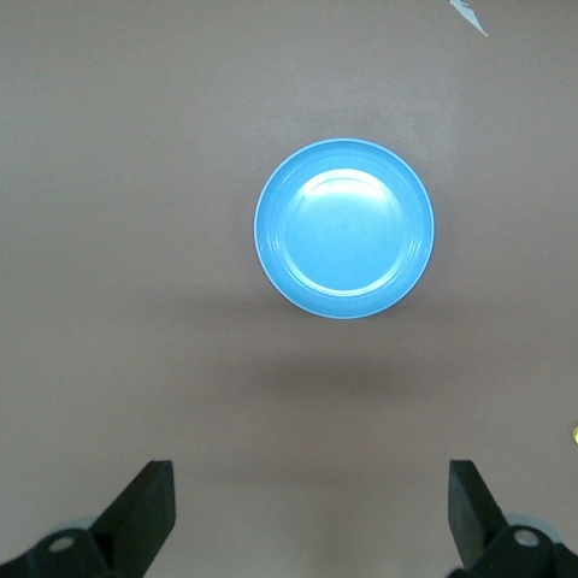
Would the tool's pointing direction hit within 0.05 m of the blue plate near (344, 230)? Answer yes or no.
No
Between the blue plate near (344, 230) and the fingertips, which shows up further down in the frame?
The fingertips
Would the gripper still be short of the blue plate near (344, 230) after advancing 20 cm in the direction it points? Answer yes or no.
Yes
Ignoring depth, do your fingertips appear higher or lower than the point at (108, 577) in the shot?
Higher
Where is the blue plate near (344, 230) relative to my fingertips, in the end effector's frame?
Right by 0.013 m, up by 0.102 m, forward by 0.375 m
